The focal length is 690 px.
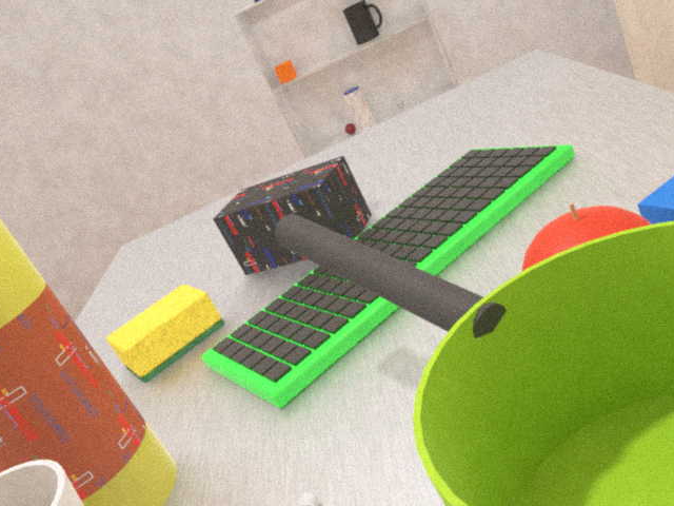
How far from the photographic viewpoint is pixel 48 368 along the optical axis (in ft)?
1.316

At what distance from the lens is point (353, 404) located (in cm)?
45.0

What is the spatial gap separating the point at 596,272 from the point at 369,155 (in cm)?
64.1

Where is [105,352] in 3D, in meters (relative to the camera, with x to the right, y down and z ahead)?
(-0.242, 0.104, 0.730)

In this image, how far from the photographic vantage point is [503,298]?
1.007ft

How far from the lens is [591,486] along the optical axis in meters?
0.306

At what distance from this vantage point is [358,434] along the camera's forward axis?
0.420 m

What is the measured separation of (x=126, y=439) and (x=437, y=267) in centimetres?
26.3

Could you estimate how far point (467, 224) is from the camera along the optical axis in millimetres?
576

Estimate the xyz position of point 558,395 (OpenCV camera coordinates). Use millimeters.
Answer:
(107, 69, 329)

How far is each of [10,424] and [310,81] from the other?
191.8 cm

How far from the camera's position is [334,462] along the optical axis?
408 mm

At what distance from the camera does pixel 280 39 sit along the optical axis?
214.7 centimetres

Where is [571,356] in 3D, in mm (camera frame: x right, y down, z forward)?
(111, 49, 325)

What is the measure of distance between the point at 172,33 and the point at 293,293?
2.271 meters

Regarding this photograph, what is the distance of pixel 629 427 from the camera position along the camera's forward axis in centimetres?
32.6

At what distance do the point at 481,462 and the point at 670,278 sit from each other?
11.6 cm
